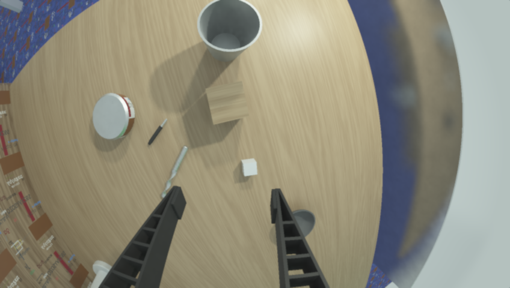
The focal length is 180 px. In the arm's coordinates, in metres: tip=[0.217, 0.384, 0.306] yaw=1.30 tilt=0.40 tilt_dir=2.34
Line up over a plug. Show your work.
Plug: pixel (156, 132)
Going straight down, the gripper lands at: (219, 140)
Offset right in the image ≈ -0.115 m
Offset up in the image ≈ 0.021 m
Image right, in the arm's axes = (cos(yaw), sin(yaw)) = (cos(1.30), sin(1.30)) = (0.267, 0.964)
Image up, in the arm's axes = (-sin(yaw), cos(yaw)) = (-0.964, 0.267)
Move = offset right × image right + offset up × image up = -0.115 × (0.267, 0.964) + 0.021 × (-0.964, 0.267) = (-0.051, -0.105) m
Target = tip + move = (0.217, 0.384) + (-0.051, -0.105) = (0.166, 0.279) m
Length of the move = √((-0.051)² + (-0.105)²) = 0.117 m
Lined up before the move (within 0.02 m)? 0.117 ≥ 0.02, so no
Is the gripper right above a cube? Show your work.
Cube: pixel (227, 102)
Going straight down, the gripper lands at: (219, 140)
Offset right in the image ≈ 0.013 m
Offset up in the image ≈ 0.068 m
Image right, in the arm's axes = (cos(yaw), sin(yaw)) = (cos(1.30), sin(1.30)) = (0.267, 0.964)
Image up, in the arm's axes = (-sin(yaw), cos(yaw)) = (-0.964, 0.267)
Move = offset right × image right + offset up × image up = 0.013 × (0.267, 0.964) + 0.068 × (-0.964, 0.267) = (-0.062, 0.031) m
Target = tip + move = (0.217, 0.384) + (-0.062, 0.031) = (0.155, 0.415) m
Length of the move = √((-0.062)² + 0.031²) = 0.069 m
Lined up (within 0.02 m)? 0.069 ≥ 0.02, so no
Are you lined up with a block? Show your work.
Block: pixel (249, 167)
Going straight down, the gripper lands at: (219, 140)
Offset right in the image ≈ 0.051 m
Offset up in the image ≈ -0.046 m
Image right, in the arm's axes = (cos(yaw), sin(yaw)) = (cos(1.30), sin(1.30)) = (0.267, 0.964)
Image up, in the arm's axes = (-sin(yaw), cos(yaw)) = (-0.964, 0.267)
Move = offset right × image right + offset up × image up = 0.051 × (0.267, 0.964) + (-0.046) × (-0.964, 0.267) = (0.058, 0.037) m
Target = tip + move = (0.217, 0.384) + (0.058, 0.037) = (0.275, 0.421) m
Length of the move = √(0.058² + 0.037²) = 0.069 m
Lined up (within 0.02 m)? 0.069 ≥ 0.02, so no
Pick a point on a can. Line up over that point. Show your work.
Can: pixel (113, 116)
Going straight down, the gripper lands at: (219, 140)
Offset right in the image ≈ -0.189 m
Offset up in the image ≈ 0.057 m
Image right, in the arm's axes = (cos(yaw), sin(yaw)) = (cos(1.30), sin(1.30)) = (0.267, 0.964)
Image up, in the arm's axes = (-sin(yaw), cos(yaw)) = (-0.964, 0.267)
Move = offset right × image right + offset up × image up = -0.189 × (0.267, 0.964) + 0.057 × (-0.964, 0.267) = (-0.105, -0.167) m
Target = tip + move = (0.217, 0.384) + (-0.105, -0.167) = (0.112, 0.217) m
Length of the move = √((-0.105)² + (-0.167)²) = 0.197 m
Lined up before the move (within 0.02 m)? 0.197 ≥ 0.02, so no
